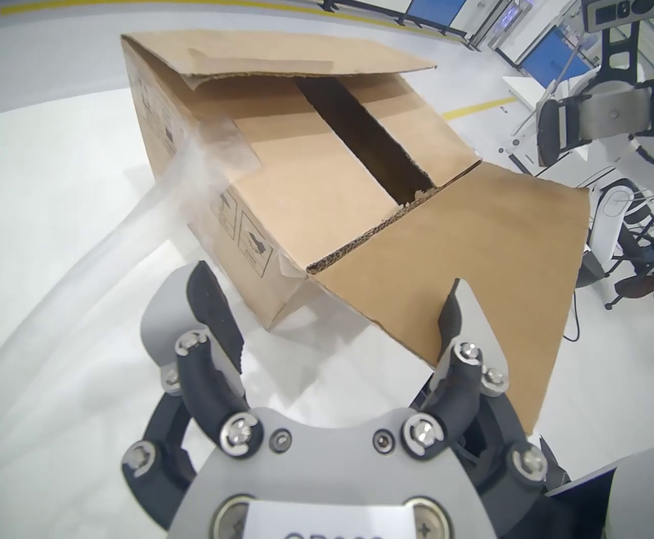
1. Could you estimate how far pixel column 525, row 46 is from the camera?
about 392.8 cm
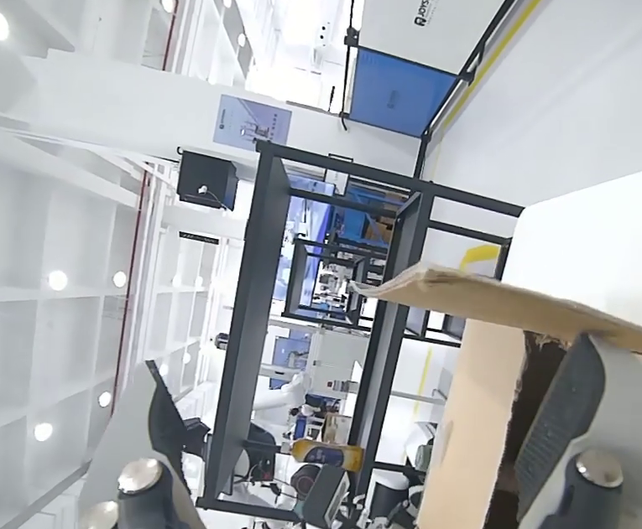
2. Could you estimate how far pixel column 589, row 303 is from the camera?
about 44.5 cm
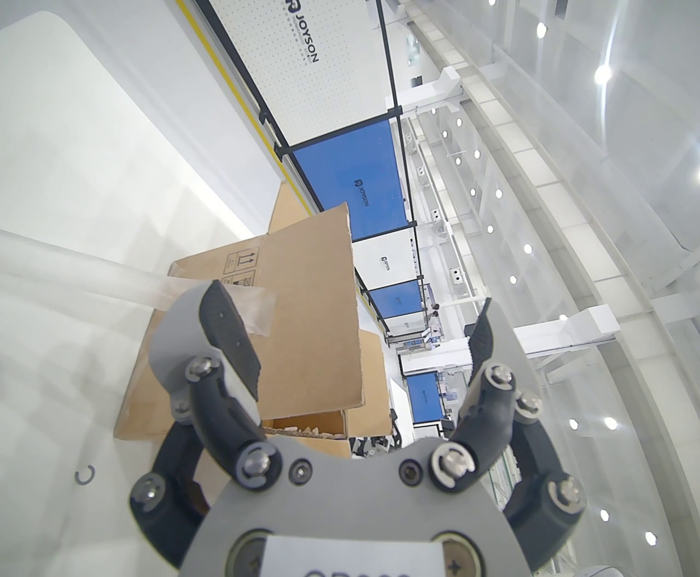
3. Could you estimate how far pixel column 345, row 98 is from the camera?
about 204.4 cm
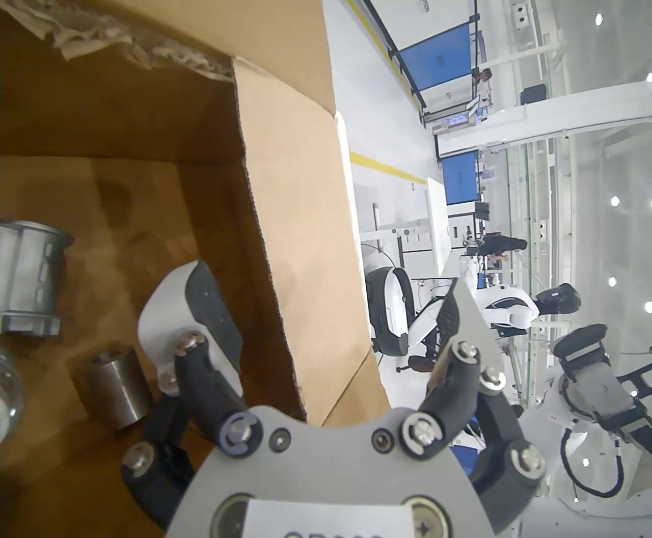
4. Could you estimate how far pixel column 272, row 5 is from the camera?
about 13.8 cm
